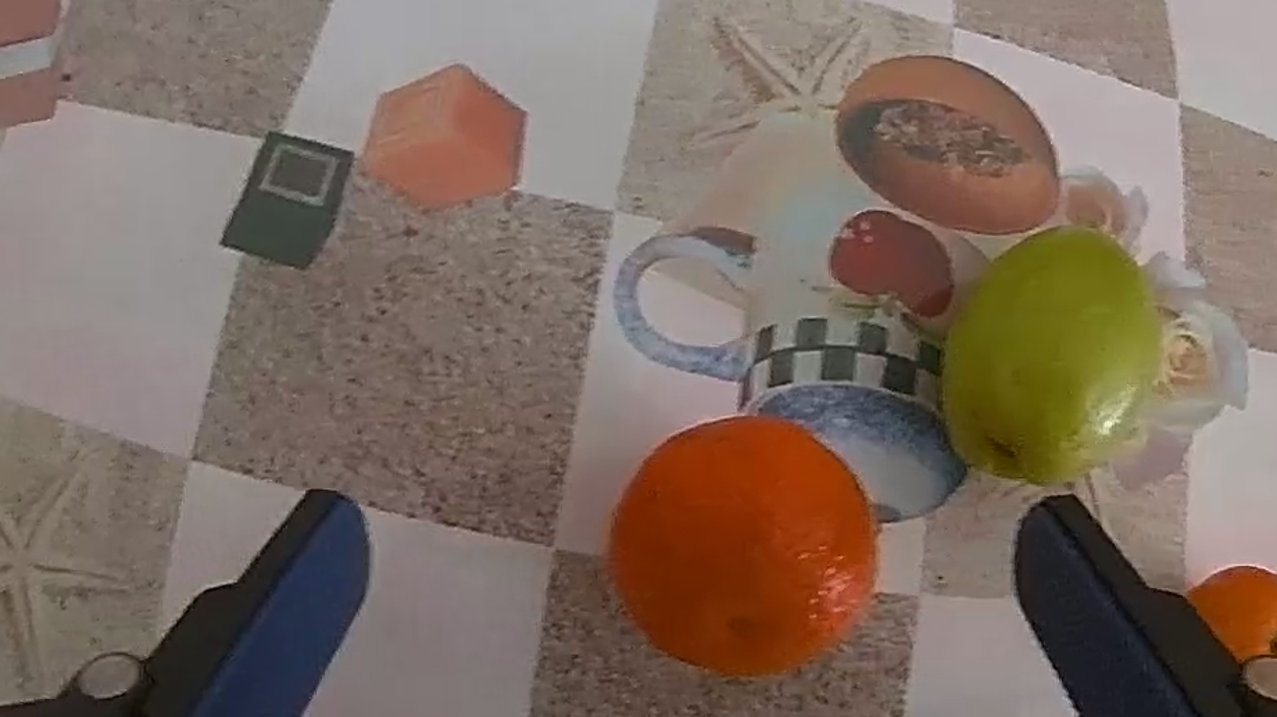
Horizontally speaking, is the green fruit near (1054, 352) between the orange near (744, 540) and the left edge of the image?
No
If every pixel's x is replaced by the image width minus x, which side of the orange near (744, 540) does the green fruit near (1054, 352) land on, right or left?
Left
